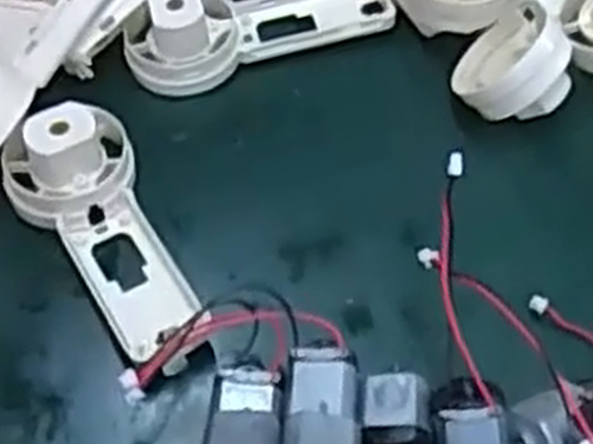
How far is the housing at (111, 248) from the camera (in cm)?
32.3
